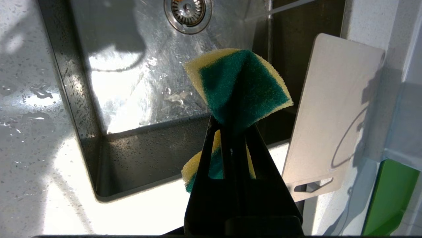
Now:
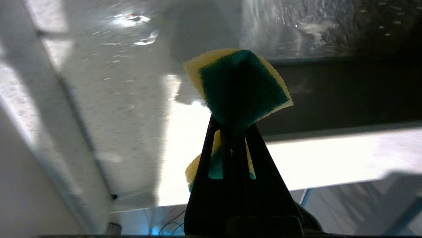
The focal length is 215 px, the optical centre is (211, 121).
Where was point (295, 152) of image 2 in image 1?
[161, 195]
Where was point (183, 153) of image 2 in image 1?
[53, 223]
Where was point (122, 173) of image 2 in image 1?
out of view
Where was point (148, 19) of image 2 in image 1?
out of view
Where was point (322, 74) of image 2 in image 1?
[195, 127]
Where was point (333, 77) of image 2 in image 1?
[202, 128]
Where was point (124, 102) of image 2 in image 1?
out of view
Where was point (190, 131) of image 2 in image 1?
[54, 201]
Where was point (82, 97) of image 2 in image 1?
out of view
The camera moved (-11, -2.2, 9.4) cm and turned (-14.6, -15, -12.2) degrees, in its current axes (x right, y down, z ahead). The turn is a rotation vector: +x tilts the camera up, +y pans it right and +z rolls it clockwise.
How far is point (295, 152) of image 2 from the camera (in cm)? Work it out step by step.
Match in image 1: (161, 195)
Lens distortion: small
Corrected for the turn = (161, 195) rotated by (14.6, 15, 12.2) degrees = (211, 131)
Disparity in x = 211 - 295 = -84 px
Pixels from centre = 211 - 211 = 0 px
Depth = (focal length * move right - pixels from centre * move ahead) / disparity = (215 * (-11) - 0 * 9.4) / (-84) = (-2365 - 0) / (-84) = -2365 / (-84) = 28.2 cm
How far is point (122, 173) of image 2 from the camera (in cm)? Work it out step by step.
Match in image 1: out of view, so can't triangulate
Depth ~ 25.6 cm
